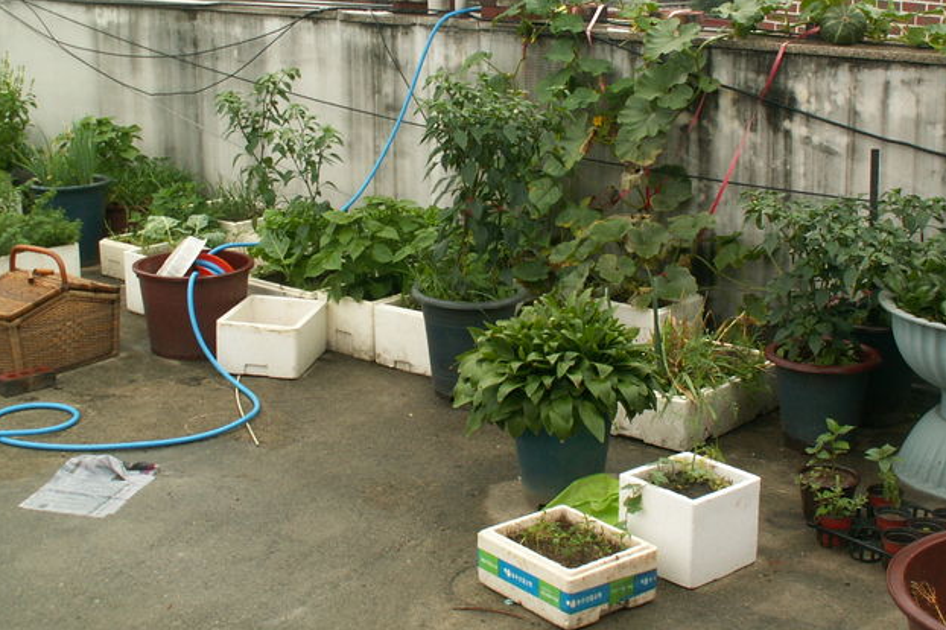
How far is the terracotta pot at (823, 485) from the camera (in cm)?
393.3
